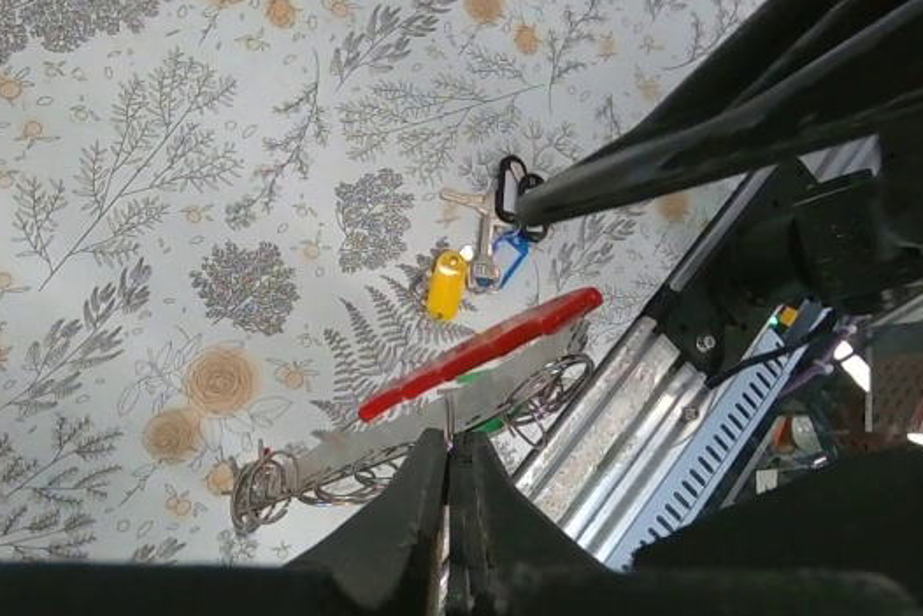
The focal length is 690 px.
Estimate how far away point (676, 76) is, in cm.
53.4
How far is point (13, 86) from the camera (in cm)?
37.9
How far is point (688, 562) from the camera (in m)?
0.138
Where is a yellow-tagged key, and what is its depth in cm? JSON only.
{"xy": [448, 281], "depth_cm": 45.0}
